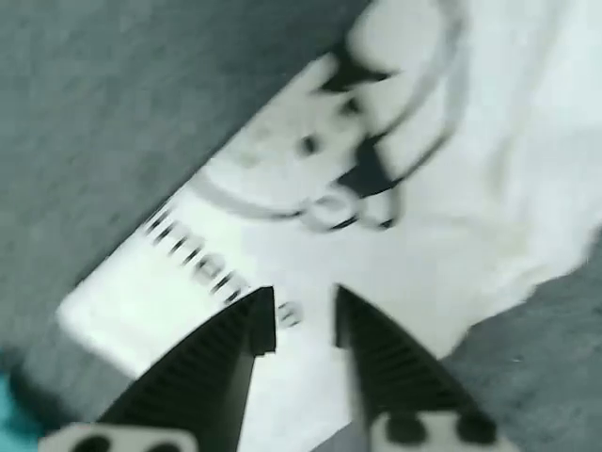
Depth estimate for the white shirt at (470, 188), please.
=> I'd estimate 20.1 centimeters.
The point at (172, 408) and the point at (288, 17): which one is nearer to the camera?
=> The point at (172, 408) sits closer.
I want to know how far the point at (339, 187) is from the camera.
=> About 20.4 centimeters from the camera.
